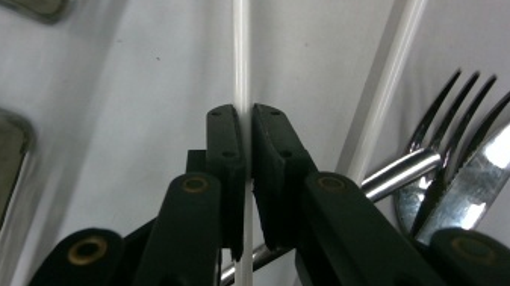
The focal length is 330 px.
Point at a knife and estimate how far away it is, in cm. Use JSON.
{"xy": [480, 180], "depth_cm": 12.2}
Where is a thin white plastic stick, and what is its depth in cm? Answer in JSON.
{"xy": [382, 97], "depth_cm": 12.8}
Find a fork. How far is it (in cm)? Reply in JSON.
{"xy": [418, 197], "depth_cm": 12.3}
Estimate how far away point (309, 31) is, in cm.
13.2
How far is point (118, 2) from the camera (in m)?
0.14
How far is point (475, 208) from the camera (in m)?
0.12
